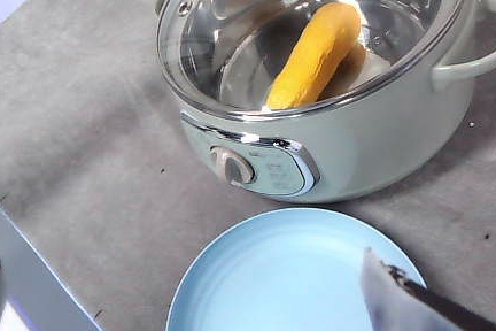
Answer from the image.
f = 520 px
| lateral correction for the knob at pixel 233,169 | right |
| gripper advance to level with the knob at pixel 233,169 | 26 centimetres |
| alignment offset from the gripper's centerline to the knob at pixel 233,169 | right: 4 centimetres, down: 7 centimetres |
